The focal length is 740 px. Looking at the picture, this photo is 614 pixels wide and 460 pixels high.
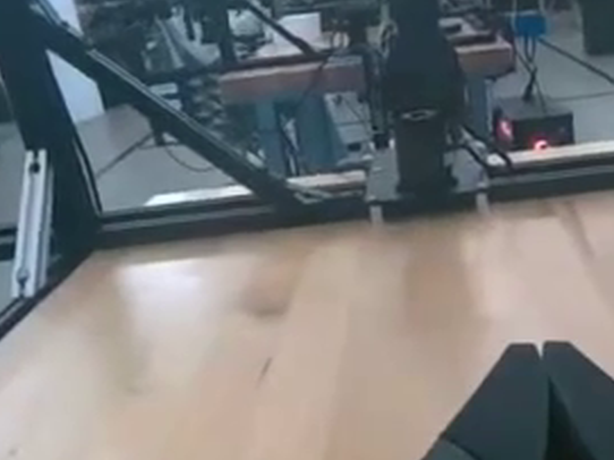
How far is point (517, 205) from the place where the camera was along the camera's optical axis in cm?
73.7

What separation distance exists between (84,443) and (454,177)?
1.442 ft

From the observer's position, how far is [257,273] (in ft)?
2.240

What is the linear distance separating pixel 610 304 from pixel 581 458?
0.461 meters

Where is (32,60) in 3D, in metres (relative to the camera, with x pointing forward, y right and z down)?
(0.759, -0.247, -0.156)

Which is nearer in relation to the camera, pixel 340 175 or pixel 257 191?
pixel 257 191

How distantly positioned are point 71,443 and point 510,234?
0.396 meters

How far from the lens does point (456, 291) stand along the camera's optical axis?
0.564 meters

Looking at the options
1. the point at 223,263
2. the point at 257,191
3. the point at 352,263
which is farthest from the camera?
the point at 257,191

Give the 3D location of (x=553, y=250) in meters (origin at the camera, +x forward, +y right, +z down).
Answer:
(0.603, 0.210, 0.017)

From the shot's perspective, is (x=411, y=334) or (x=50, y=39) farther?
(x=50, y=39)

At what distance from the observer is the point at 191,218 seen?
803 millimetres

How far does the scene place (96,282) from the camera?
0.732m

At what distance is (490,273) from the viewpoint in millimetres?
586

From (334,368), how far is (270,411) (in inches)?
2.15

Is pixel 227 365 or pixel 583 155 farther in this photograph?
pixel 583 155

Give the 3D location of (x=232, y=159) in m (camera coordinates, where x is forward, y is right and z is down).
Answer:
(0.773, -0.070, -0.069)

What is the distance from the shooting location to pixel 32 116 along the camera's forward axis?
775 millimetres

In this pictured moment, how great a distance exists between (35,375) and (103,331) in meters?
0.067

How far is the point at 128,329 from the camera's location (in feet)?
2.005

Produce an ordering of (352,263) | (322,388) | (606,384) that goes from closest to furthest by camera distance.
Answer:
(606,384)
(322,388)
(352,263)

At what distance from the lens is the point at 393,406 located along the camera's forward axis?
1.403ft

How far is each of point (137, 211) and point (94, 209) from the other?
0.168ft
